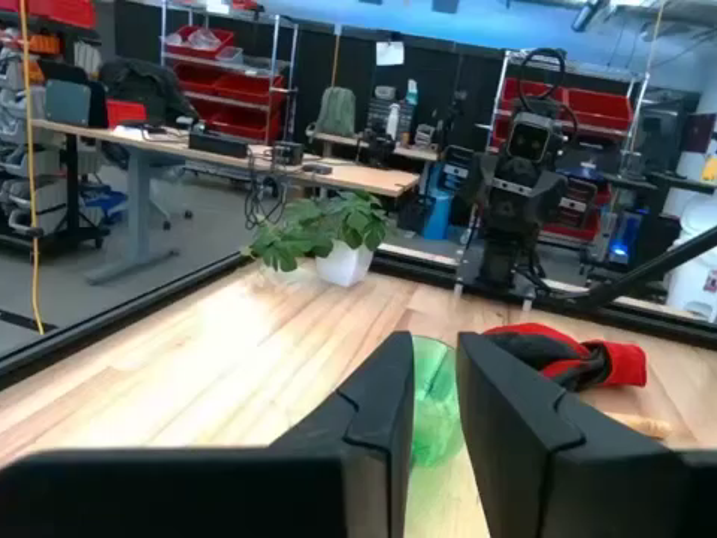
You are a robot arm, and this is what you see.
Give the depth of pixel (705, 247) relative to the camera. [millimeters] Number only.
639
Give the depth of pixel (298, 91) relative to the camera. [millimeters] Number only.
4290
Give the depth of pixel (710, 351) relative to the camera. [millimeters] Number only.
661
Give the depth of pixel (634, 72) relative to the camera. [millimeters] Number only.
3899
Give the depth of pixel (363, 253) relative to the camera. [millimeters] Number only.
686
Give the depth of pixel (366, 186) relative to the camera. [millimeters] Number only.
2065
